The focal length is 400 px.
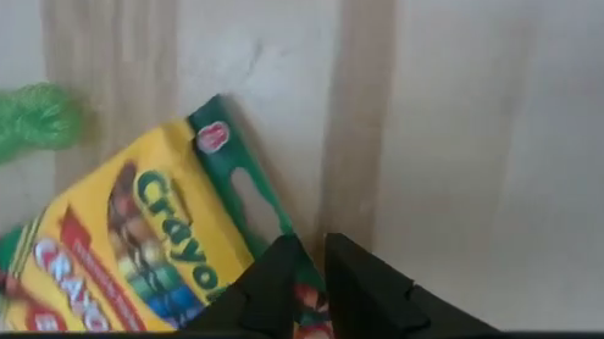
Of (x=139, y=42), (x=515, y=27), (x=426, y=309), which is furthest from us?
(x=139, y=42)

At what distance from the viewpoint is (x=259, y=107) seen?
10.9cm

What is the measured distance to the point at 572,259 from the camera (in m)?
0.100

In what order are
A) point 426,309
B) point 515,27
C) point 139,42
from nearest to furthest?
point 426,309 → point 515,27 → point 139,42

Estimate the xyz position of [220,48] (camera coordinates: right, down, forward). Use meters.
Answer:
(-0.023, -0.033, 0.108)

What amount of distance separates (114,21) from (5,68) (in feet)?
0.153

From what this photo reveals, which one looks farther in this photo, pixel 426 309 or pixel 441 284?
pixel 441 284

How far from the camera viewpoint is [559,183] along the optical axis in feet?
0.316

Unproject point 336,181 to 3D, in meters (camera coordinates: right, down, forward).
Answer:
(0.009, 0.003, 0.109)

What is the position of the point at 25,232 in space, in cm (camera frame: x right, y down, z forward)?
(-8.6, 2.0, 11.6)

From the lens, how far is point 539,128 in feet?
0.312

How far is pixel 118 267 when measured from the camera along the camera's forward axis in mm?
107

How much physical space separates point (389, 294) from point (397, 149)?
0.043 meters

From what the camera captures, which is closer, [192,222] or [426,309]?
[426,309]

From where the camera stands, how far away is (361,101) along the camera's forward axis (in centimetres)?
10.3

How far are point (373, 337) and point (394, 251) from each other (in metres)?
0.043

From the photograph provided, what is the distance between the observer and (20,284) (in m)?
0.118

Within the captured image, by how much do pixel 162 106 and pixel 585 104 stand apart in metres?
0.107

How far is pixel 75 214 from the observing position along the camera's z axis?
0.109 m

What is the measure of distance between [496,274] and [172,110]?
0.100 meters

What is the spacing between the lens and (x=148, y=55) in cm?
11.4

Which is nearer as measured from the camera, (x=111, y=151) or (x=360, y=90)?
(x=360, y=90)

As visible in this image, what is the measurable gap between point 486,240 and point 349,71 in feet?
0.183
